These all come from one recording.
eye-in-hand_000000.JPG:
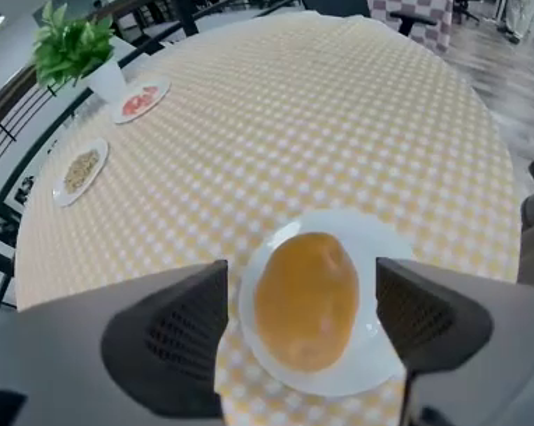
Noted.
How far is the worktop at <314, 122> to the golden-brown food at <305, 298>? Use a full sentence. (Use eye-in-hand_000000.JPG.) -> The worktop at <314, 122> and the golden-brown food at <305, 298> are 22.5 cm apart.
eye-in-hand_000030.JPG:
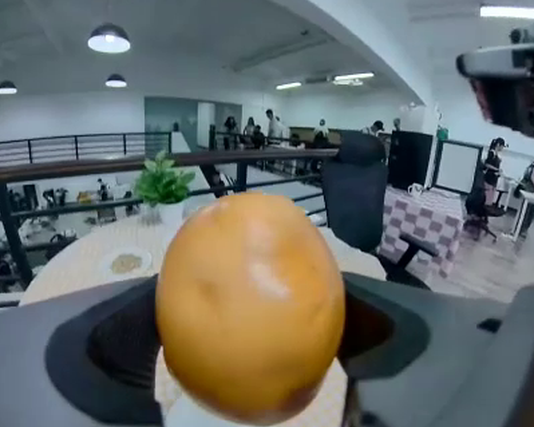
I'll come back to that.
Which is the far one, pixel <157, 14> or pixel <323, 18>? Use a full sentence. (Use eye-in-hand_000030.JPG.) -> When pixel <157, 14> and pixel <323, 18> are compared by camera distance, the farther is pixel <157, 14>.
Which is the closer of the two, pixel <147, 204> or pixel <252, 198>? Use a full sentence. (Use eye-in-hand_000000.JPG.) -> Comparing pixel <147, 204> with pixel <252, 198>, the nearer to the camera is pixel <252, 198>.
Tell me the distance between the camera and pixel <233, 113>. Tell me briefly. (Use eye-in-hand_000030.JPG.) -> The scene depth at pixel <233, 113> is 668.4 cm.
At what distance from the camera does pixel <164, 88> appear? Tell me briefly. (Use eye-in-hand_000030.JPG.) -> Pixel <164, 88> sits 488.1 cm from the camera.
